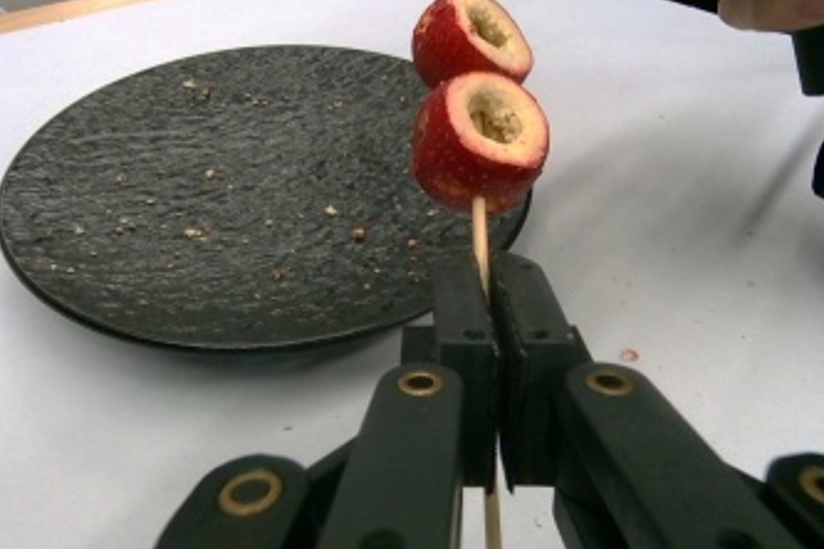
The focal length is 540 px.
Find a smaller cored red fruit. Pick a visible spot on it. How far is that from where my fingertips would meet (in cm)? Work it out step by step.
Where the fingertips would meet: at (474, 302), depth ~ 11.4 cm
Smaller cored red fruit: at (481, 134), depth ~ 9.8 cm
Ahead = object depth - fingertip depth = 9.8 - 11.4 = -1.6 cm
Right of the fingertips ~ 0.0 cm
Down from the fingertips ~ -3.2 cm
Straight-line distance = sqrt(ahead**2 + right**2 + down**2) = sqrt((-1.6)**2 + 0.0**2 + (-3.2)**2) = 3.6 cm
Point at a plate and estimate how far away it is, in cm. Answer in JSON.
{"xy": [218, 218], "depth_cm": 21.2}
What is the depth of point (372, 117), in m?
0.27
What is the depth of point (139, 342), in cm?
15.5
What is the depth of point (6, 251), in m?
0.17
